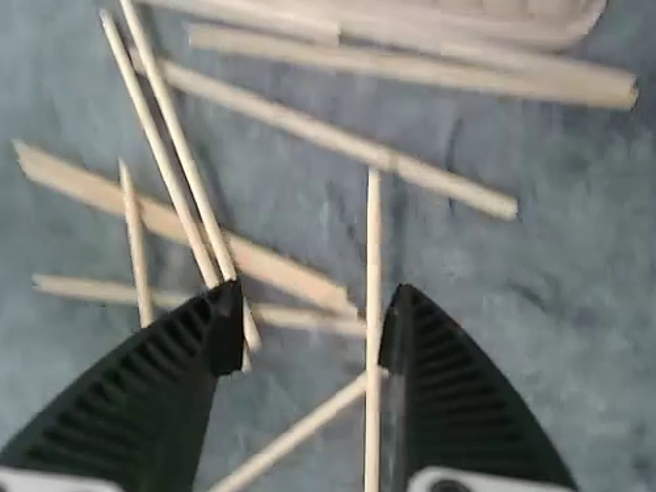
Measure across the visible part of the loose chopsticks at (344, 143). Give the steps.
True size ≈ 17.1 cm
Endpoints: (165, 71), (517, 212)
Size in the image = √((517 − 165)² + (212 − 71)²) = 379 px
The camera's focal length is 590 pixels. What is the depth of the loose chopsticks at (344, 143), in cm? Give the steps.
Depth = focal length × true size / size in the image = 590 × 17.1 / 379 = 26.6 cm
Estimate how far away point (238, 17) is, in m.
0.276
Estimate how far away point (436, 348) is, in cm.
10.7
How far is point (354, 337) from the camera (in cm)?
25.8
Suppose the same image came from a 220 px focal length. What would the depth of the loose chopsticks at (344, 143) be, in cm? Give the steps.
Depth = focal length × true size / size in the image = 220 × 17.1 / 379 = 9.9 cm
